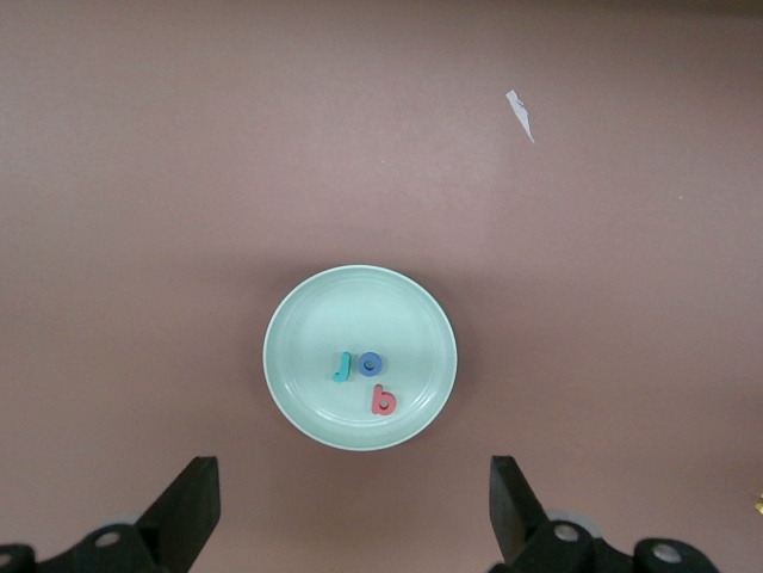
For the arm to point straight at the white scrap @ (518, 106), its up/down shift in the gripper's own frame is 21.8 cm up.
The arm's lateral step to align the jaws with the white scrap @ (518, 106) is 14.1 cm right.
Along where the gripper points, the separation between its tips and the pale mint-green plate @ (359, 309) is 32.5 cm.
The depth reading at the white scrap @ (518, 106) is 45.3 cm.
